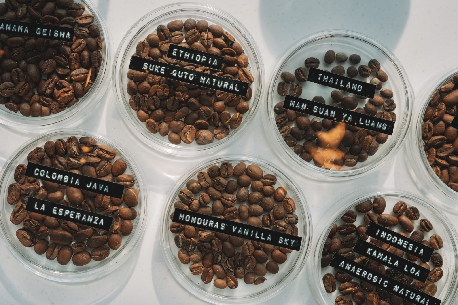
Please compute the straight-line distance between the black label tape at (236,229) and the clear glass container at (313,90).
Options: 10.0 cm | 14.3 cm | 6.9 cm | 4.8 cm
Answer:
10.0 cm
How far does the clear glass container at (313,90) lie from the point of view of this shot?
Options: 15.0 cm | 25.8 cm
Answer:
25.8 cm
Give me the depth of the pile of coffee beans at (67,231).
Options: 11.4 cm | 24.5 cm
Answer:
24.5 cm
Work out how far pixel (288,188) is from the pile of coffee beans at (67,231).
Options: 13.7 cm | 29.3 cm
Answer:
13.7 cm
